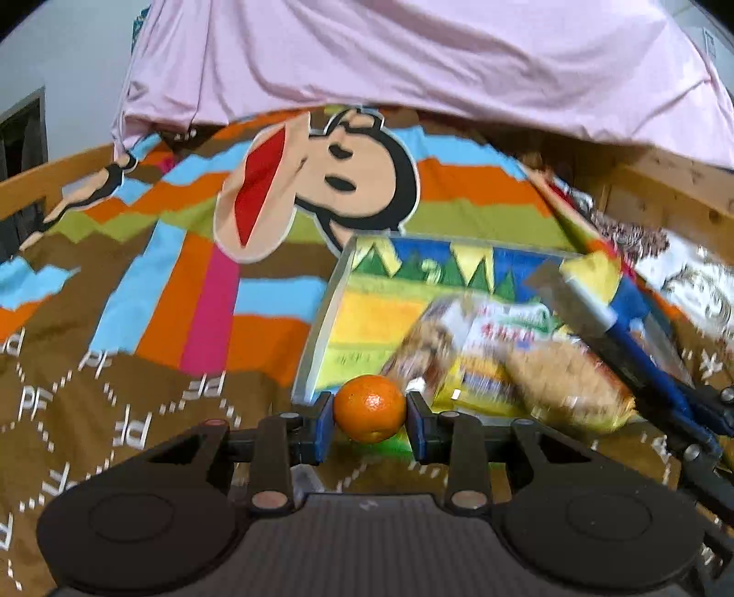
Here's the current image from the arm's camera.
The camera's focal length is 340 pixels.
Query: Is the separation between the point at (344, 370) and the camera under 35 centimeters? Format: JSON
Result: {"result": true}
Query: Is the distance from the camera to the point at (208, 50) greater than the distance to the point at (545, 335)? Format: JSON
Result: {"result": true}
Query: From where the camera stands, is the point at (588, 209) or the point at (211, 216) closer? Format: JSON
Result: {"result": "point at (211, 216)"}
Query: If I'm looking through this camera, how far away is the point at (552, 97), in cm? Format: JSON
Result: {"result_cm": 47.7}
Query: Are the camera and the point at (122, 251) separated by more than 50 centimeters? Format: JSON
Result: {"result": false}
